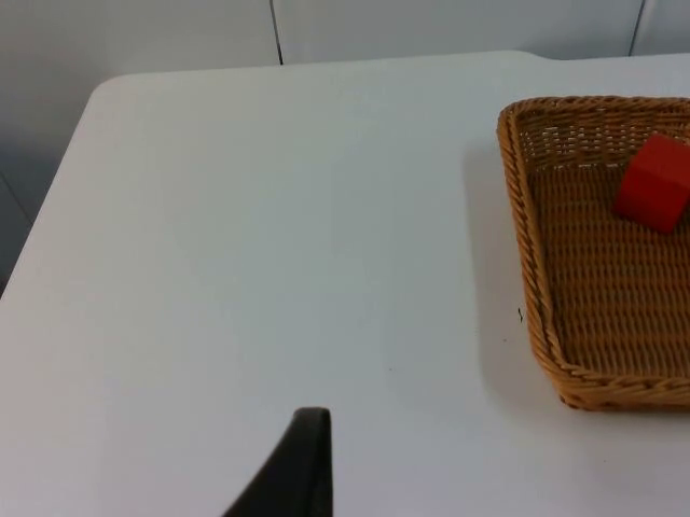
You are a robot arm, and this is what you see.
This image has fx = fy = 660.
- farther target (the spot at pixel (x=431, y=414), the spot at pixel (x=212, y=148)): the spot at pixel (x=212, y=148)
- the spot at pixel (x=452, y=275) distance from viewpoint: 20.9 in
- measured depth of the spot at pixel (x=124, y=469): 17.2 in
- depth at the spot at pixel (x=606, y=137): 22.9 in
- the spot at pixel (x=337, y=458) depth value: 17.0 in
